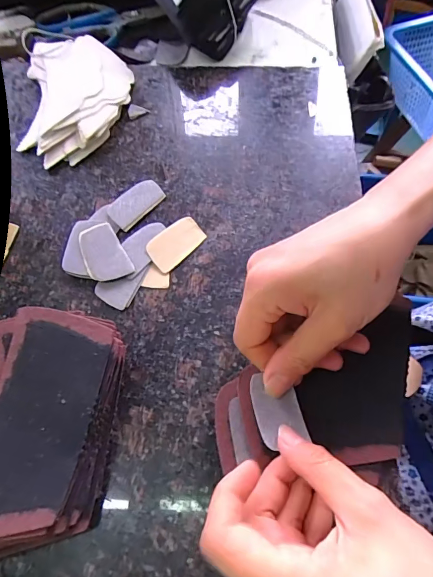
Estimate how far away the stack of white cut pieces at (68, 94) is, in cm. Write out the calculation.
Edge pixels: (75, 38), (75, 165)
Physical size ≈ 12.2 cm
Size in pixels = 165 - 38 = 127 px
Focal length ≈ 390 px
Distance = focal length × physical size / size in pixels = 390 × 12.2 / 127 = 37.5 cm
